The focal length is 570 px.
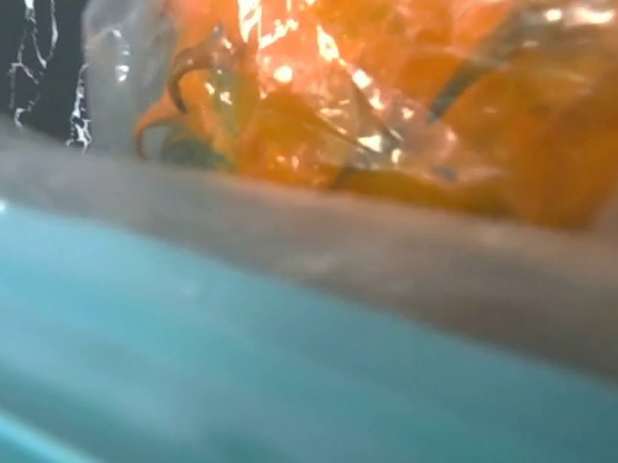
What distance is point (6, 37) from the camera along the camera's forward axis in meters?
0.23

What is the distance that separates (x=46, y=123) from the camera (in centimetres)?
22.7

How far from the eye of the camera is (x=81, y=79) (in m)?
0.21

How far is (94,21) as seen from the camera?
0.20 metres
